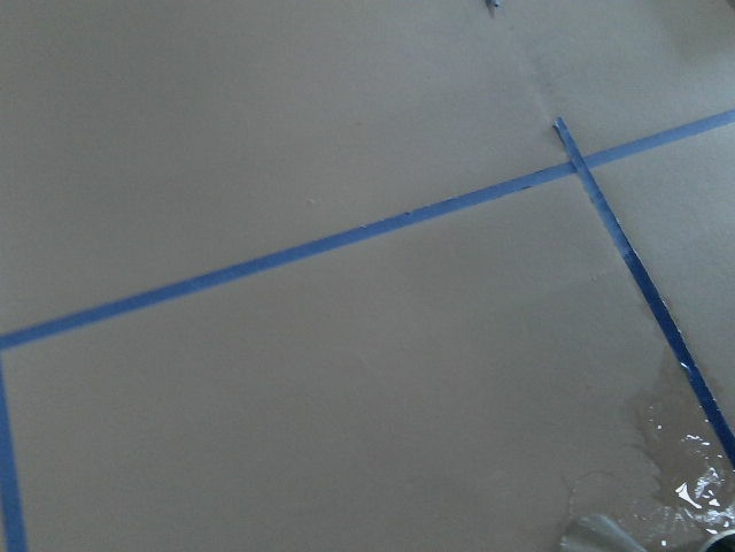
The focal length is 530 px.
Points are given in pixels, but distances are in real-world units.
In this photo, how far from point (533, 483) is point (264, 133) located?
0.942 feet

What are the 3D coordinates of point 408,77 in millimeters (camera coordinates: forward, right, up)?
(402, 30, 151)

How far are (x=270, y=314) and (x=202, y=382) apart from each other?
0.186ft

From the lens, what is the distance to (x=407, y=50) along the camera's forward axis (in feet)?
1.345

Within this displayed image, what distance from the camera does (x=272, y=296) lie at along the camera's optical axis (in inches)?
13.37

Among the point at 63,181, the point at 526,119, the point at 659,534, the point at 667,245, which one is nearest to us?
the point at 659,534

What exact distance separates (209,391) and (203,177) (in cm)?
14.3

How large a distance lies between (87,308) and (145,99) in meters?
0.154

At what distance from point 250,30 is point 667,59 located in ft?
1.089

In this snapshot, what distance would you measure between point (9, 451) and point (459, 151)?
339 mm

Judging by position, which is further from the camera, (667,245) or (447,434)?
(667,245)

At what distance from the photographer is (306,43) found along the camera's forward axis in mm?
404

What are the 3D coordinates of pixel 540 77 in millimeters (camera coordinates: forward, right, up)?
(412, 133, 156)

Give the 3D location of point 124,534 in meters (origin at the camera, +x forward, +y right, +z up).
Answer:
(0.289, -0.132, -0.139)

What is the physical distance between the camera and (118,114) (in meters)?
0.371

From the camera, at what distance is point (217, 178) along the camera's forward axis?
0.362 metres

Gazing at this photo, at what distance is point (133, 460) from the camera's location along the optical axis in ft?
0.991

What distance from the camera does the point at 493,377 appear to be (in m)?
0.335

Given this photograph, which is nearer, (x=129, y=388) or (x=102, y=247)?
(x=129, y=388)

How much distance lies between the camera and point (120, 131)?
367 millimetres

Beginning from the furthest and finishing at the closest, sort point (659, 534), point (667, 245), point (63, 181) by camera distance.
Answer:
1. point (667, 245)
2. point (63, 181)
3. point (659, 534)

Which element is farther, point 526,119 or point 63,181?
point 526,119

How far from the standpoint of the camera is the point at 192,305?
0.333m
